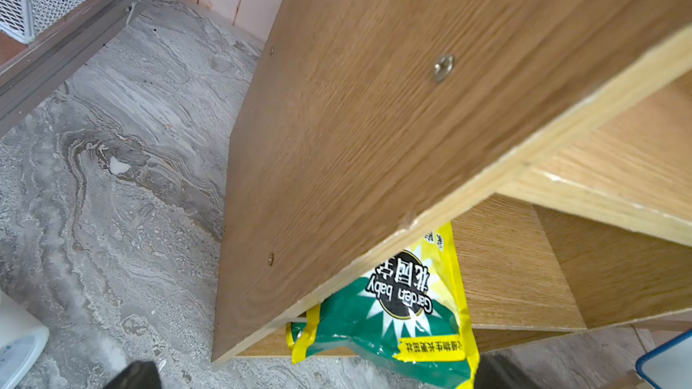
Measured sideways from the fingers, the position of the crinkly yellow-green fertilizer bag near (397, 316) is 1.8 in to the right.
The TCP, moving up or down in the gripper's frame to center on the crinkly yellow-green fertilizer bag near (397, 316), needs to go 2.6 in down.
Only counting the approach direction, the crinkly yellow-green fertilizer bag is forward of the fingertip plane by 3.0 in.
